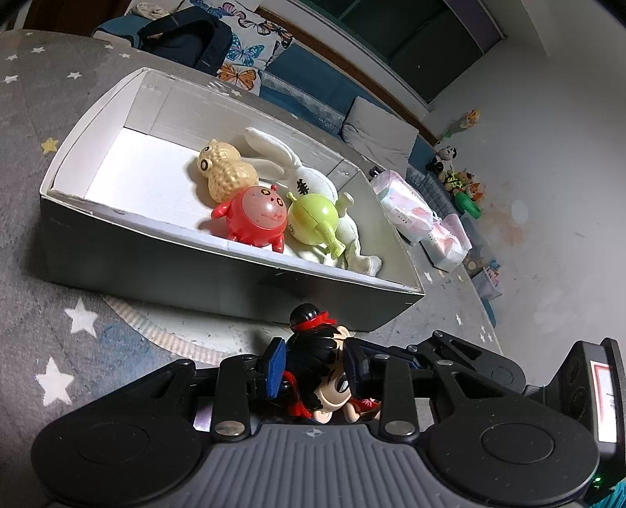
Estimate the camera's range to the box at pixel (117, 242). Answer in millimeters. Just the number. 111
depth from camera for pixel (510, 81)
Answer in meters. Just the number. 1.847
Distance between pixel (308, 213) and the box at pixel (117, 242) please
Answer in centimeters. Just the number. 17.8
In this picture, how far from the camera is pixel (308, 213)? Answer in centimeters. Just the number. 26.2
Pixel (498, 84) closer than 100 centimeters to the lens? No
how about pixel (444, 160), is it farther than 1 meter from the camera Yes
